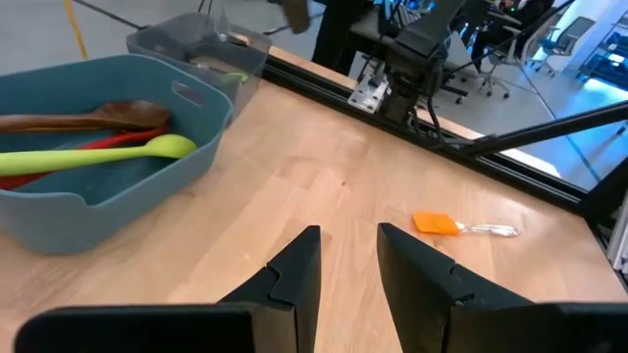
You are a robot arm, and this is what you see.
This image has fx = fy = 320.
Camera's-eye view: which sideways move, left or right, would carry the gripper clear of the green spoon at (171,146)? right
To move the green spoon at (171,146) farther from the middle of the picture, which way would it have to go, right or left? left
